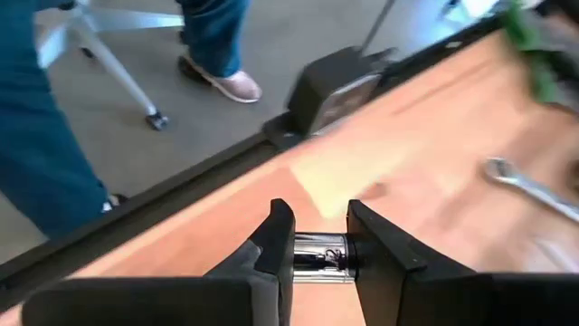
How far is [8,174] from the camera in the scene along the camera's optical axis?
516 mm

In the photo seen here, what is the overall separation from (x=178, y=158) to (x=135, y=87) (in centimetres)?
27.0

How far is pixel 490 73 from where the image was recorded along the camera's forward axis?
0.986 feet

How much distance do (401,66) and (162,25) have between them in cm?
112.1

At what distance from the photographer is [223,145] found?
107.2 cm

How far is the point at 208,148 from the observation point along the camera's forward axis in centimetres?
105.3

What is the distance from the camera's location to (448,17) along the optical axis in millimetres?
1760

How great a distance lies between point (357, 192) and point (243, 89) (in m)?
0.998

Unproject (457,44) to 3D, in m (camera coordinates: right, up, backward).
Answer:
(0.170, 0.124, -0.305)

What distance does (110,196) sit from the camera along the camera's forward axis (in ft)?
2.923

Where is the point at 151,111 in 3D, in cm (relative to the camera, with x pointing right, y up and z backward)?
(-48.6, 17.4, -98.7)

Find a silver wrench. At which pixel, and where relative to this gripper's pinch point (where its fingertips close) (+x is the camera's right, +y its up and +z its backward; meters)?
[534,188], offset (0.191, -0.003, -0.135)

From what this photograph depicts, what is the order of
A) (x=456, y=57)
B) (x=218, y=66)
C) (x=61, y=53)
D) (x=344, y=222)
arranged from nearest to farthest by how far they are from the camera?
1. (x=344, y=222)
2. (x=456, y=57)
3. (x=218, y=66)
4. (x=61, y=53)

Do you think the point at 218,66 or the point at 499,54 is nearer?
the point at 499,54

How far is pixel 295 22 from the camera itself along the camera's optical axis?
1407 mm

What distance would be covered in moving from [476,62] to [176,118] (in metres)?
0.984

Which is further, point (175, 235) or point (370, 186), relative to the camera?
point (370, 186)

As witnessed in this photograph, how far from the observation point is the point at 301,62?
1.320 metres
